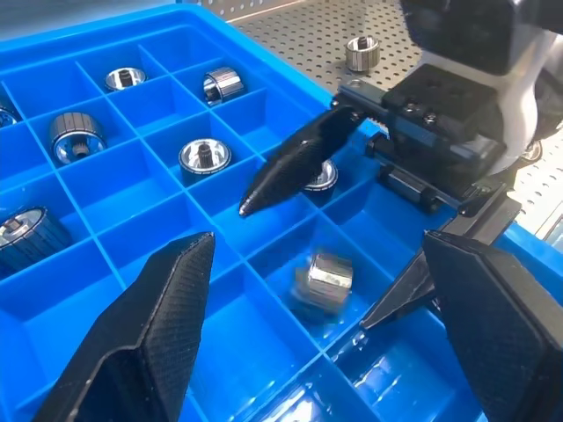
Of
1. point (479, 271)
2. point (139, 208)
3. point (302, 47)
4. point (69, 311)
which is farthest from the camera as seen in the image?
point (302, 47)

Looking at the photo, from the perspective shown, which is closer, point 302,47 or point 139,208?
point 139,208

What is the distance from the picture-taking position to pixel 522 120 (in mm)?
128

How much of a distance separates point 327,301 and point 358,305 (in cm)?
3.2

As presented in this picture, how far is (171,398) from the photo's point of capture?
2.71 inches

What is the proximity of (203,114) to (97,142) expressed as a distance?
0.075m

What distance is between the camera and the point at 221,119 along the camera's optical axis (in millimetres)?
239

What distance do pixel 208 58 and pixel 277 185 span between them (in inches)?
7.66

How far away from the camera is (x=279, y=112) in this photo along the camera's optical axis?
0.264 metres

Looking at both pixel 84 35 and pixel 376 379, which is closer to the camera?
pixel 376 379

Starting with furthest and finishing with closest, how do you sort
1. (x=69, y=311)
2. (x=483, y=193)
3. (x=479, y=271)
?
(x=69, y=311) → (x=483, y=193) → (x=479, y=271)

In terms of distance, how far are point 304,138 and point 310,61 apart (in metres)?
0.264

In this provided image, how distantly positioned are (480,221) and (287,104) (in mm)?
159

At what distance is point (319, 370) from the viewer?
15.4 cm

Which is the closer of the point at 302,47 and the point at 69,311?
the point at 69,311

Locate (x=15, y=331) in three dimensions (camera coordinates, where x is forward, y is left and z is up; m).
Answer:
(0.163, 0.128, -0.057)

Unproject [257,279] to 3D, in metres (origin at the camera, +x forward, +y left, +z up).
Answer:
(0.167, 0.012, -0.032)

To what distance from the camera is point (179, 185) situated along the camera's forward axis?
19.9cm

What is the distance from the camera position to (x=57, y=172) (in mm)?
196

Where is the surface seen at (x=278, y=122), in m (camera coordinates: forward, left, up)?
(0.269, 0.002, 0.071)

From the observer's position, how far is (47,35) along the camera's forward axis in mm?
248

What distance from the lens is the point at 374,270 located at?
177mm
